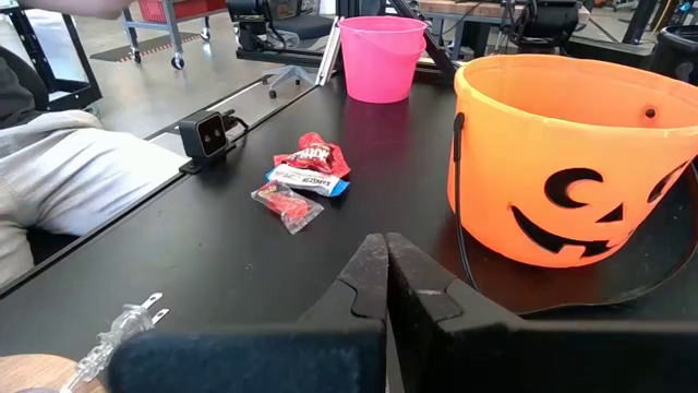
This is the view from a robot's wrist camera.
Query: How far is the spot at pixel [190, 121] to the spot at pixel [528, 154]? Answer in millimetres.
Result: The distance is about 343 mm.
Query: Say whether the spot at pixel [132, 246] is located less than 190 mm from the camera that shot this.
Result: No
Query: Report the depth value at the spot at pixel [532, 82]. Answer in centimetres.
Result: Roughly 33.6 cm from the viewpoint.
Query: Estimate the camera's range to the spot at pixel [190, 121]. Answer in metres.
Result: It's about 0.396 m away.
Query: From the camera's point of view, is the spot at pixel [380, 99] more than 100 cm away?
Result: No
